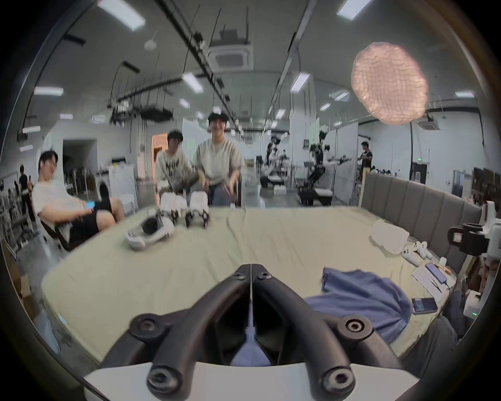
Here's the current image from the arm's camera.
Planning a pinch grasp: is the shirt at column 218, row 160 narrower than the 0.2 meters finger gap? Answer: No.
